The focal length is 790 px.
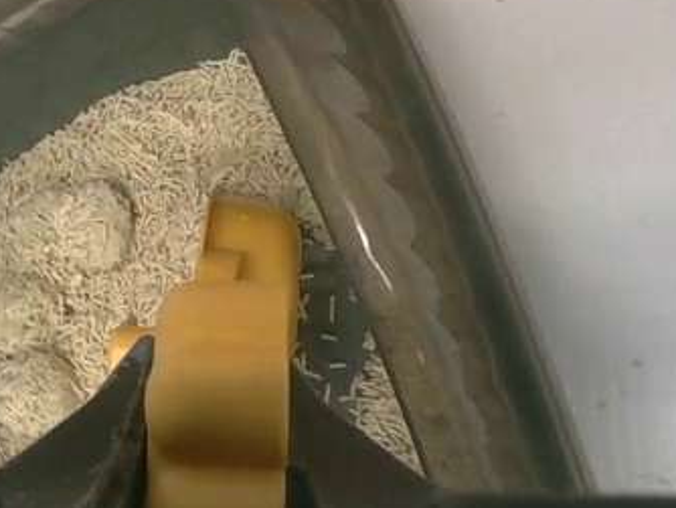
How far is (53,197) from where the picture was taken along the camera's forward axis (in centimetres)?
32.4

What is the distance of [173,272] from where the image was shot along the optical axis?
30.6 centimetres

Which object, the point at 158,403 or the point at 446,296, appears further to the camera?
the point at 446,296

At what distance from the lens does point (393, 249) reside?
7.66 inches

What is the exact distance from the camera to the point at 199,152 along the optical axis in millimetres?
316

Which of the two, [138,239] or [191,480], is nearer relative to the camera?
[191,480]

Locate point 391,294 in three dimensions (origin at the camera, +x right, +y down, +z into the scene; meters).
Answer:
(0.012, 0.010, 0.190)

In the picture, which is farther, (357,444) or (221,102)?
(221,102)

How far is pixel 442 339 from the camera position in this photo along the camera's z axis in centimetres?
19.5

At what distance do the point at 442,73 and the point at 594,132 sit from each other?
57 millimetres

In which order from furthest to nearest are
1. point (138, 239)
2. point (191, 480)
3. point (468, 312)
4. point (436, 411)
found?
point (138, 239) > point (468, 312) > point (436, 411) > point (191, 480)

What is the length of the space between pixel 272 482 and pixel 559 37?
226mm

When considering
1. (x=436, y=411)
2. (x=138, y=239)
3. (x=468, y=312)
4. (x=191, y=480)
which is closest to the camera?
(x=191, y=480)

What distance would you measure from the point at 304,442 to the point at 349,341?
18.3 centimetres

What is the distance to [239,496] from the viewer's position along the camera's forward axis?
92 mm

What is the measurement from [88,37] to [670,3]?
0.659 ft

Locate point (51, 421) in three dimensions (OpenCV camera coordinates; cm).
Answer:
(-11.3, 6.7, 29.9)

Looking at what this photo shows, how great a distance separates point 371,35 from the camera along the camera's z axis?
9.15 inches

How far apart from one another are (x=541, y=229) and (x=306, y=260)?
0.080 metres

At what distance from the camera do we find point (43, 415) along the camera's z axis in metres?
0.297

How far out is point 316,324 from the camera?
28.2 cm

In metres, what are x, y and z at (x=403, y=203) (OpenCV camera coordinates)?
(0.016, -0.013, 0.206)

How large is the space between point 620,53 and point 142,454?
22.5 cm
